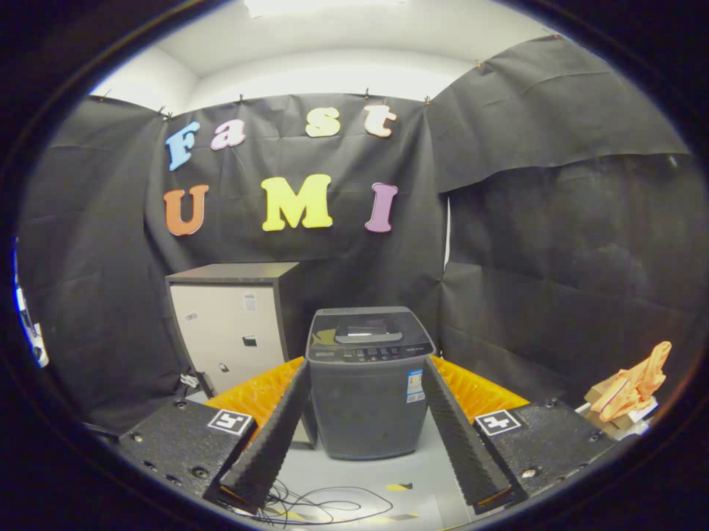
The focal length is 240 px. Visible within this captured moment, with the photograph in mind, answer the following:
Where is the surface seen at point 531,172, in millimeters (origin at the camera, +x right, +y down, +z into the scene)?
(544, -339, 530)

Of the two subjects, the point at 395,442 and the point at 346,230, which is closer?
the point at 395,442

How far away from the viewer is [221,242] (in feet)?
3.385

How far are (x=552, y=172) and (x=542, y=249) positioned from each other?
277 mm

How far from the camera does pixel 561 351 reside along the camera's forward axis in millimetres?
458

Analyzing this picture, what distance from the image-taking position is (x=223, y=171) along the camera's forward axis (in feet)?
3.225

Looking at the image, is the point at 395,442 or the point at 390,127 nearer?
the point at 395,442

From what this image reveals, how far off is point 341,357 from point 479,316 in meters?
0.604

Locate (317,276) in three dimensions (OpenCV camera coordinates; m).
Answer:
(-0.173, 0.060, 1.095)

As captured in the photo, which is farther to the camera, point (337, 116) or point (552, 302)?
point (337, 116)

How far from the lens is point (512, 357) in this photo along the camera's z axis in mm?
664

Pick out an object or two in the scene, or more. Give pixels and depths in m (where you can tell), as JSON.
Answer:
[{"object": "clothes", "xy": [634, 383]}, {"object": "cabinet", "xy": [235, 332], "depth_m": 0.558}, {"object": "floor", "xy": [364, 480]}, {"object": "washing machine", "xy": [367, 383], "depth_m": 0.548}]

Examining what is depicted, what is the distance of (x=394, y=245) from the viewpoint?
110.4 centimetres

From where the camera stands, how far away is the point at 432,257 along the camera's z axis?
1.094 m

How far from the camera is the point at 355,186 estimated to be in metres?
1.051

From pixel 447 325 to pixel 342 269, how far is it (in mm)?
601

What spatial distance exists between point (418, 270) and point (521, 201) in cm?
61.6

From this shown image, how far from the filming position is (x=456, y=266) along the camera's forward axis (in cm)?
102.4
